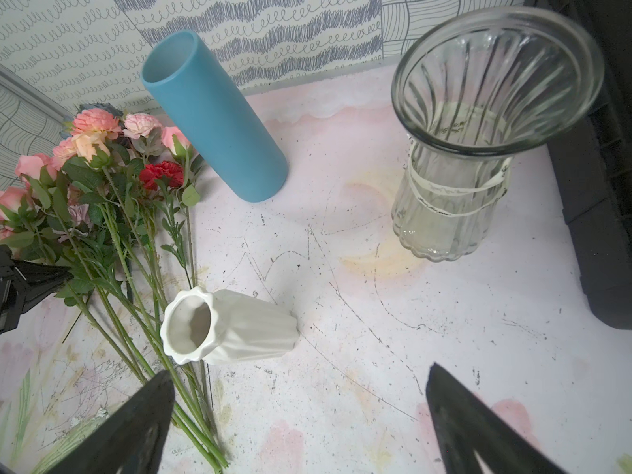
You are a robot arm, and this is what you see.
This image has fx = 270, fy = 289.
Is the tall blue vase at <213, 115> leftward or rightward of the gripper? Left.
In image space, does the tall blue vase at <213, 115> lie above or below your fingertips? Above.
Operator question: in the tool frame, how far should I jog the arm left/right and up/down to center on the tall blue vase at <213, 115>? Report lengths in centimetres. 9.4cm left, 6.5cm up.
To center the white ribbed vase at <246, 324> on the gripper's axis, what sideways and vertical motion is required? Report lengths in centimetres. 4.5cm left, 7.9cm down.
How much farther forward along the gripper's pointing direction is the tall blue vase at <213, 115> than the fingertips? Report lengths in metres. 0.247m.
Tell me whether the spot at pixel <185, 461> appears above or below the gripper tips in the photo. Below.
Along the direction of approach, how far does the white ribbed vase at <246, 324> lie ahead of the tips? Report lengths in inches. 4.2in.
